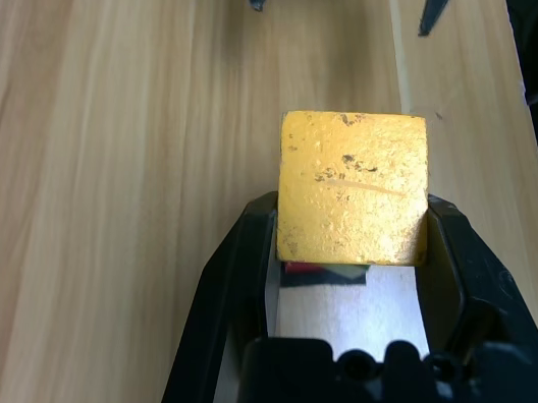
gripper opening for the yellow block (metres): 0.04
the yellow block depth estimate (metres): 0.11
